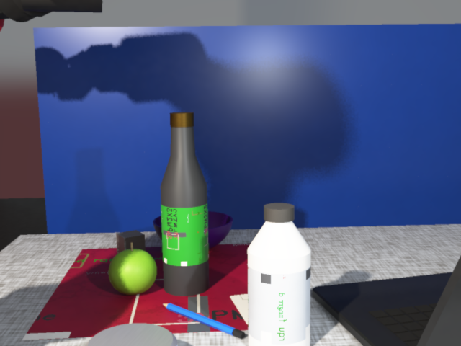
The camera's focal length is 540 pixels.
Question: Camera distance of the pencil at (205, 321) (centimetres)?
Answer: 60.8 centimetres

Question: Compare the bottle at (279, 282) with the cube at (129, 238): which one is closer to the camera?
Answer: the bottle

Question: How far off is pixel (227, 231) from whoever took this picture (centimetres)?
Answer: 87.2 centimetres

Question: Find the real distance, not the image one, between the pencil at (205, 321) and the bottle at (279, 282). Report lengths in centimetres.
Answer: 12.9 centimetres

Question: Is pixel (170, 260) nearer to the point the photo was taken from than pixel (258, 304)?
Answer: no

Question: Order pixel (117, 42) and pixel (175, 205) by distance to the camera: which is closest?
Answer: pixel (175, 205)

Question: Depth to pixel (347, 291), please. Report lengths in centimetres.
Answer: 67.2 centimetres

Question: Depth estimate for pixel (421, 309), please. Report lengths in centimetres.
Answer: 61.3 centimetres

